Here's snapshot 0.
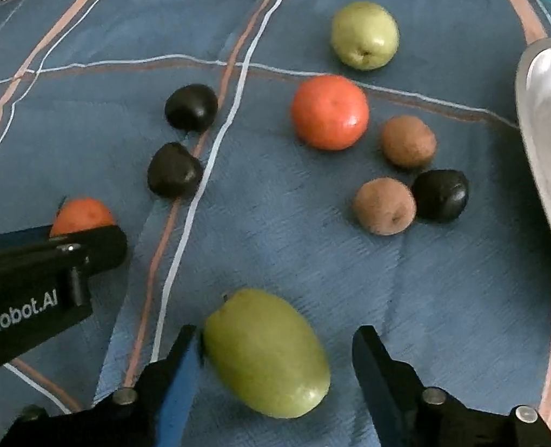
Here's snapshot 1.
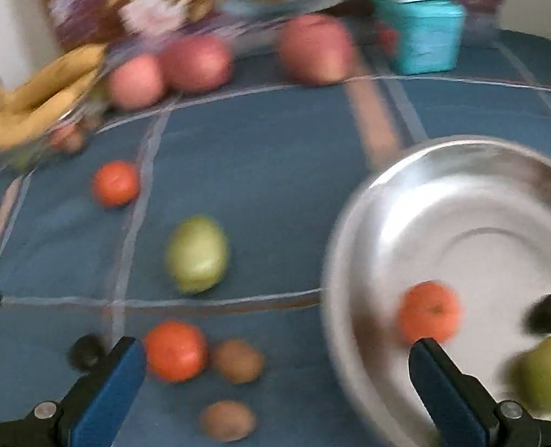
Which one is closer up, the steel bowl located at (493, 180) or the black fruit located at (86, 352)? The black fruit
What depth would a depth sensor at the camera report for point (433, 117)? Roughly 10.1 in
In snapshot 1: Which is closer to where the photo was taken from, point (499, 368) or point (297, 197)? Point (499, 368)
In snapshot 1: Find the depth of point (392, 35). Roughly 11.2 in
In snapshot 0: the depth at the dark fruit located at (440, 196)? Roughly 4.9 in
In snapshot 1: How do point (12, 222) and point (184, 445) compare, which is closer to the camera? Point (184, 445)
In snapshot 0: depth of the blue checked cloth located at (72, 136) Roughly 7.0 in
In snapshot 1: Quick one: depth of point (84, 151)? Roughly 12.9 in
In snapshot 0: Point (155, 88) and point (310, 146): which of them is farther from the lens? Point (155, 88)
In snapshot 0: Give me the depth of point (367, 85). Roughly 6.5 in
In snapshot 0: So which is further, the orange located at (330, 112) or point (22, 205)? Point (22, 205)
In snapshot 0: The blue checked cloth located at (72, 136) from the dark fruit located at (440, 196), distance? Roughly 8.2 in
